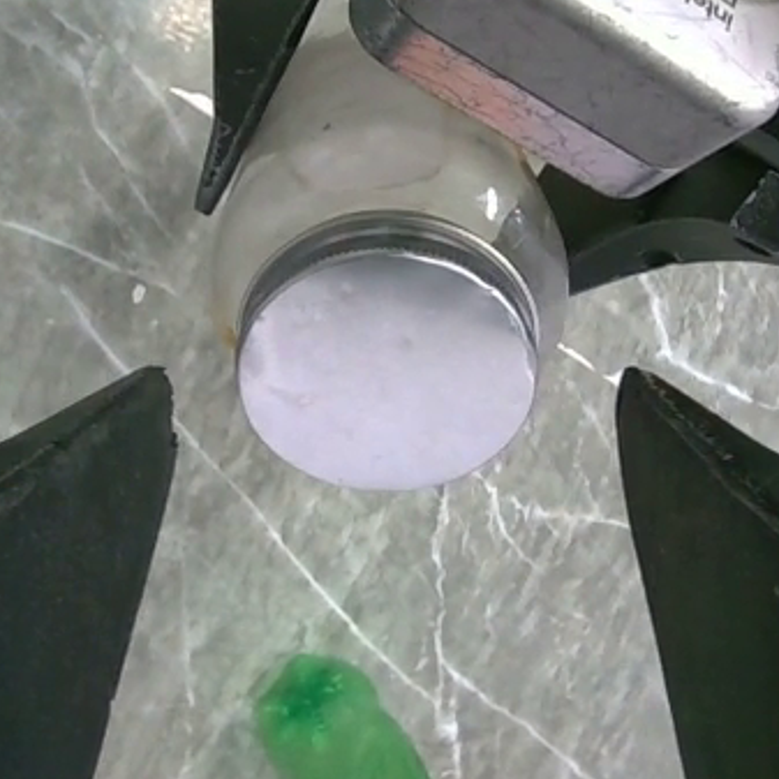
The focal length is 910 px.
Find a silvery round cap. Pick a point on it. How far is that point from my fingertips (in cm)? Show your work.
Where the fingertips would meet: pixel (391, 392), depth ≈ 14.9 cm
Silvery round cap: pixel (389, 359), depth ≈ 15.6 cm
Ahead = object depth - fingertip depth = 15.6 - 14.9 = 0.7 cm
Right of the fingertips ≈ -0.1 cm
Down from the fingertips ≈ -0.5 cm
Distance = √(ahead² + right² + down²) = √(0.7² + (-0.1)² + (-0.5)²) = 0.9 cm
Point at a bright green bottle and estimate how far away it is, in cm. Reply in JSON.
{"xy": [352, 768], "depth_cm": 40.9}
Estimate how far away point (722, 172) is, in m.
0.163
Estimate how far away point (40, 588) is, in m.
0.098
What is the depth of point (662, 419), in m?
0.120
